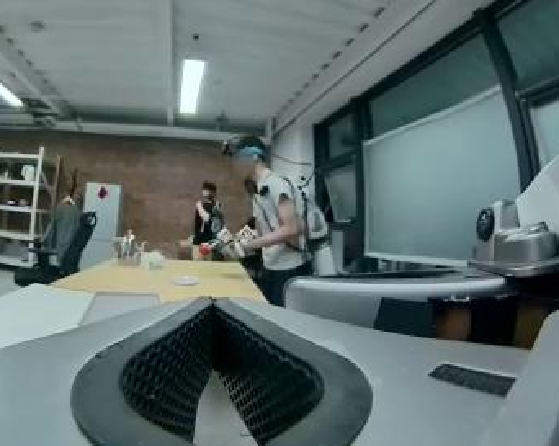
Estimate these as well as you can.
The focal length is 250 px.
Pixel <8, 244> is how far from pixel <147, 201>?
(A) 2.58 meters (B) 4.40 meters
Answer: A
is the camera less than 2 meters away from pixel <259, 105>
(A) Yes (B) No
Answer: B
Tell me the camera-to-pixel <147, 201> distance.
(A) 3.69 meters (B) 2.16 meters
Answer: A
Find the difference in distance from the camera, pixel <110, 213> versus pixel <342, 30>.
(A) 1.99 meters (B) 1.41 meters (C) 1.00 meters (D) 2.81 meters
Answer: C
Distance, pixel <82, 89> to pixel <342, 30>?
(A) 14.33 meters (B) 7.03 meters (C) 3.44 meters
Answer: C
